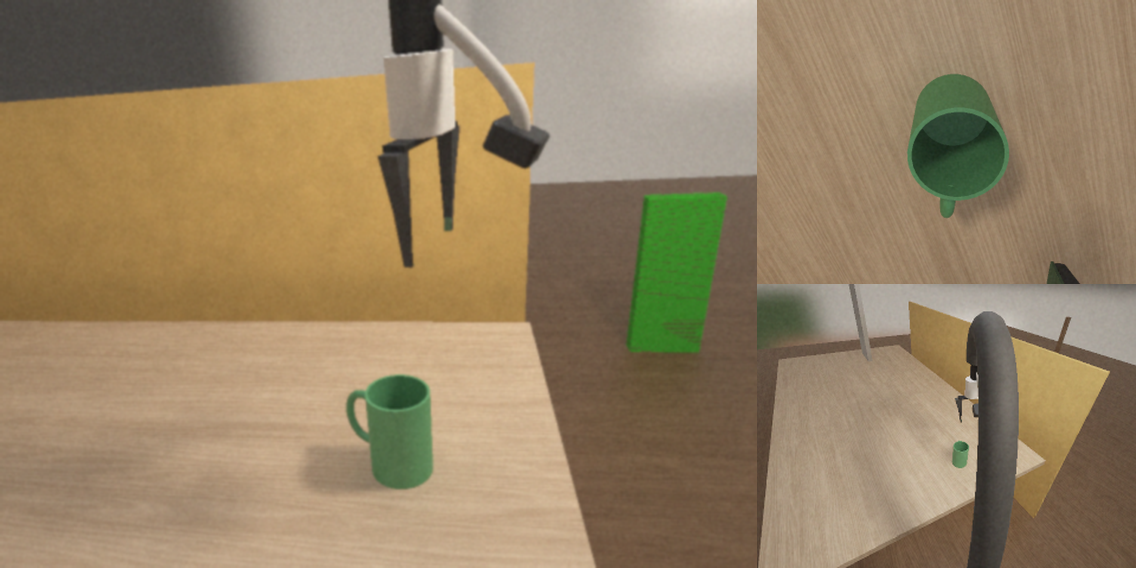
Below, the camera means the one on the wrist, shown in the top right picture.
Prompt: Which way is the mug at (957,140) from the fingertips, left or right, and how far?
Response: Close to 1.8 in to the right.

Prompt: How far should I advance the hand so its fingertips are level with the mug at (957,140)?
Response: 9.7 in from the fingertips.

